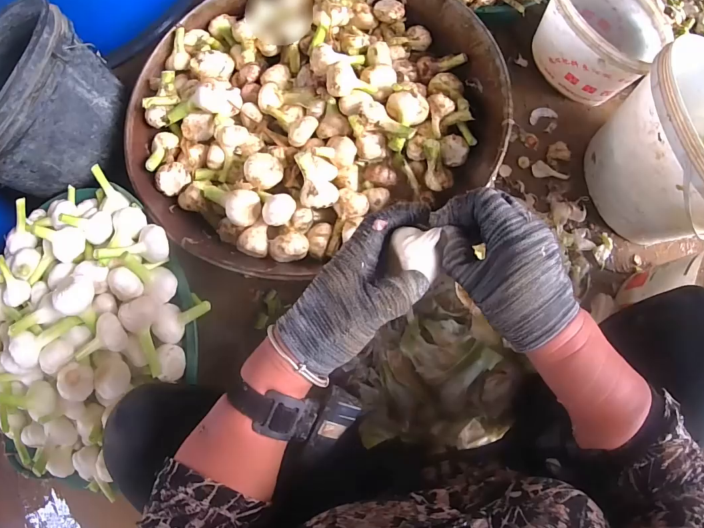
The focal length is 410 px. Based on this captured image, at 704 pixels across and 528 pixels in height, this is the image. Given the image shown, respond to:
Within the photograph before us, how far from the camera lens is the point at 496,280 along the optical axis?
27.5 centimetres

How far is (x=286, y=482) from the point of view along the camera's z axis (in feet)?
1.004

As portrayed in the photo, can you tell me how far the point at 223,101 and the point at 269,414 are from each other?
0.529m

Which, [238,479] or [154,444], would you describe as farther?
[154,444]

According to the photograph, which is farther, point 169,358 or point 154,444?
point 169,358

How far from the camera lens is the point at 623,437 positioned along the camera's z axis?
24.9 cm

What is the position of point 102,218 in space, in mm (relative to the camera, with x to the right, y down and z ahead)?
(-383, -83, 553)

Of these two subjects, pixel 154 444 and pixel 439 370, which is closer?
pixel 154 444

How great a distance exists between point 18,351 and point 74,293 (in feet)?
0.414

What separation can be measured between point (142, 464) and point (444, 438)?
454 mm

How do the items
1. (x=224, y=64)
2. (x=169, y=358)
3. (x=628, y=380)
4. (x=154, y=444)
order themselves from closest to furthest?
(x=628, y=380) → (x=154, y=444) → (x=169, y=358) → (x=224, y=64)

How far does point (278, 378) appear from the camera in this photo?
286 mm

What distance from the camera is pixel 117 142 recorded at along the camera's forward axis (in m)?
0.698

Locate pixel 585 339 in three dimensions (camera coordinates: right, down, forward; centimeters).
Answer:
(17.8, 5.1, 27.1)

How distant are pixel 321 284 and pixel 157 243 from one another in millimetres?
373

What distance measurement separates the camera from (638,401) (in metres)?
0.253

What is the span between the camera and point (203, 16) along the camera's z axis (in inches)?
26.47

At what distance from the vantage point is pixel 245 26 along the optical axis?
643 mm

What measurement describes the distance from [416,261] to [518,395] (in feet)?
1.208

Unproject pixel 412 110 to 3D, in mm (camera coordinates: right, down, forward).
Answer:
(98, -245, 616)

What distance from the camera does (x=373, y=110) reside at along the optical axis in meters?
0.597

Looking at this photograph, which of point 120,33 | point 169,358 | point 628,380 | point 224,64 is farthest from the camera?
point 120,33

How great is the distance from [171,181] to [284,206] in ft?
0.665
